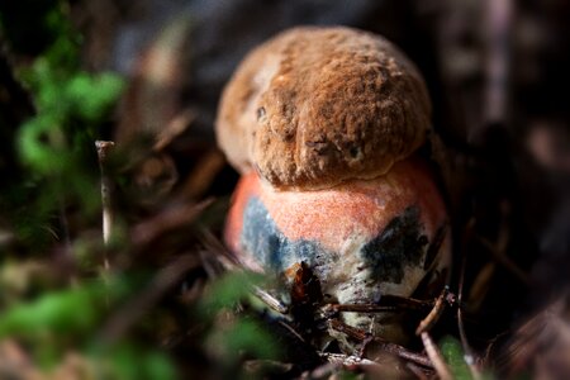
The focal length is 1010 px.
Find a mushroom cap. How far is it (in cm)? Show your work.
Position in the image: (323, 108)
Opposite edges: (217, 120), (427, 95)
Size in pixels = sqrt((427 - 217)**2 + (120 - 95)**2) = 211 px
True size ~ 4.5 cm
Depth = focal length * true size / size in pixels = 1010 * 4.5 / 211 = 21.5 cm
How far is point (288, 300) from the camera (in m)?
0.212
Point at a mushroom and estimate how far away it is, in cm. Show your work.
Position in the image: (333, 169)
Opposite edges: (290, 29), (392, 338)
Size in pixels = sqrt((392 - 290)**2 + (338 - 29)**2) = 325 px
True size ~ 6.9 cm
Depth = focal length * true size / size in pixels = 1010 * 6.9 / 325 = 21.4 cm
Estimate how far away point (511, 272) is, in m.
0.243
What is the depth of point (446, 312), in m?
0.208
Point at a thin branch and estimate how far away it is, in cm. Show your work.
Position in the image: (105, 191)
Opposite edges: (103, 141), (108, 266)
Size in pixels = sqrt((108 - 103)**2 + (266 - 141)**2) = 125 px
True size ~ 2.6 cm
Depth = focal length * true size / size in pixels = 1010 * 2.6 / 125 = 21.0 cm
